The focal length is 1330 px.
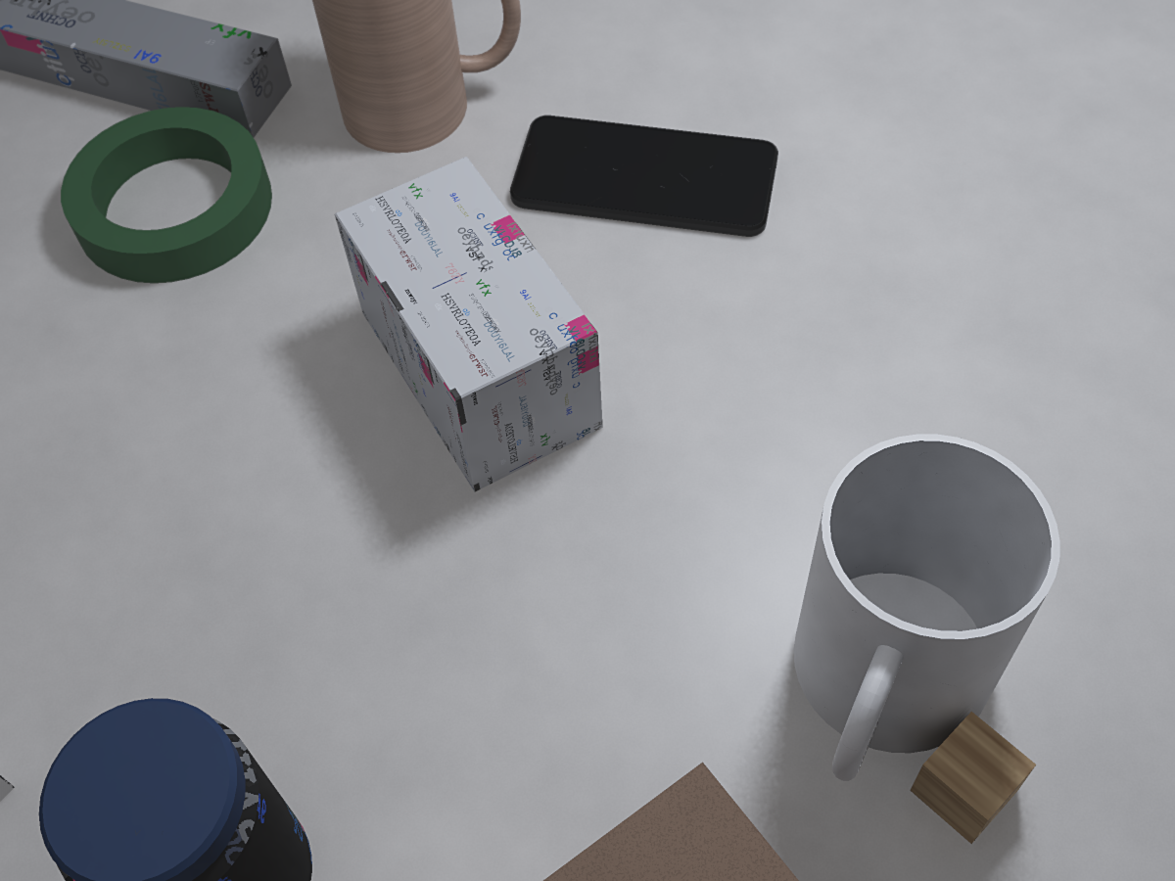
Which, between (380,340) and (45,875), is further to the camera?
(380,340)

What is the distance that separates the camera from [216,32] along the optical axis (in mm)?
767

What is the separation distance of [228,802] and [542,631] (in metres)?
0.185

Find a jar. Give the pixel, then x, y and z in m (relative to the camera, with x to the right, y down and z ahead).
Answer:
[166,803], at (-0.139, 0.120, 0.441)

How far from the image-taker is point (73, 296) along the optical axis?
712 mm

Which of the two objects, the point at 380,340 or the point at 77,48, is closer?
the point at 380,340

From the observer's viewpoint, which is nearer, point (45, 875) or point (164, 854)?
point (164, 854)

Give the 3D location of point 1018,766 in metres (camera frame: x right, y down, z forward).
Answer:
(0.168, 0.127, 0.521)

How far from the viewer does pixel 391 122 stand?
74.1 cm

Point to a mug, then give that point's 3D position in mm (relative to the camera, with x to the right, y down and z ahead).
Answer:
(926, 569), at (149, 57, 588)

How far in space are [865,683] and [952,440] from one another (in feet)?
0.330

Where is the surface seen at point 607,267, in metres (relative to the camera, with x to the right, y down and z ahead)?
(0.011, -0.092, 0.708)

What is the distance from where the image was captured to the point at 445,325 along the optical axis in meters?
0.593

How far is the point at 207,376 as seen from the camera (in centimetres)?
67.9

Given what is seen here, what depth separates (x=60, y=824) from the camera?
1.440 ft

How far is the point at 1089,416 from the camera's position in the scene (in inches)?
25.41

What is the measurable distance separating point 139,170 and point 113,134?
0.025 m

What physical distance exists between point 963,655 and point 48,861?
1.229 feet

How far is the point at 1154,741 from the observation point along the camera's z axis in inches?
21.91
